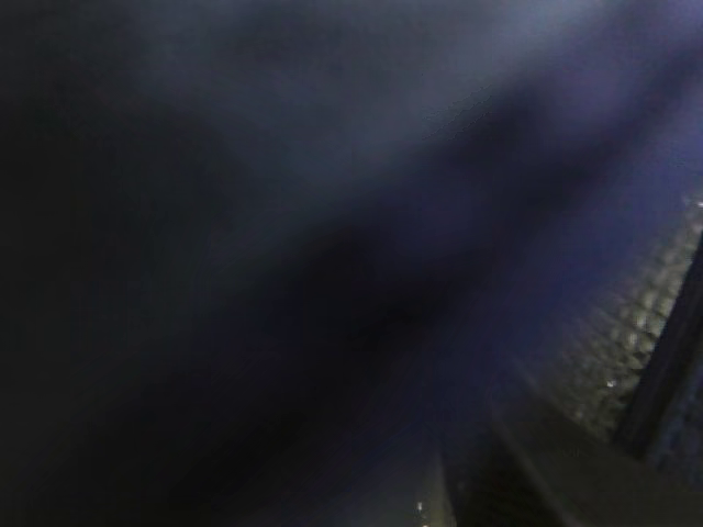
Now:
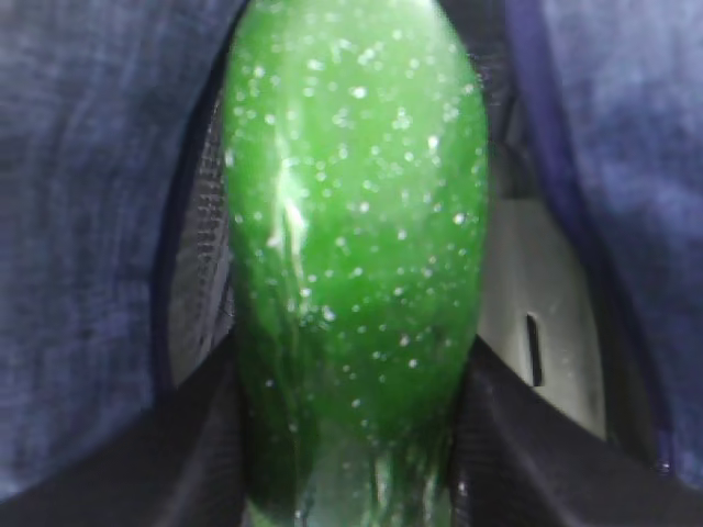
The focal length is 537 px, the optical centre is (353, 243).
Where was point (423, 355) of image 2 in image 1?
moved
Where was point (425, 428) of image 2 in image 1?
moved
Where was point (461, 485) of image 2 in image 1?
on the gripper
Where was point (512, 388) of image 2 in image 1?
on the gripper
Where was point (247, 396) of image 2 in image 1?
on the gripper
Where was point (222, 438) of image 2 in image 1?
on the gripper
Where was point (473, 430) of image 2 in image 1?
on the gripper
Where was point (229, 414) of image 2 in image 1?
on the gripper
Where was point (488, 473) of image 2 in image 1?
on the gripper
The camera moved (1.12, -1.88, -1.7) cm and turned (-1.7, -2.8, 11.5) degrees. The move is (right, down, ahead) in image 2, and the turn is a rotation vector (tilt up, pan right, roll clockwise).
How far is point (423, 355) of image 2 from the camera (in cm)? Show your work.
Match in image 1: it moved, so can't triangulate
Depth by eye ≈ 8.2 cm
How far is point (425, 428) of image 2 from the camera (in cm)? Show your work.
Match in image 1: it moved, so can't triangulate
Depth by eye ≈ 9.0 cm
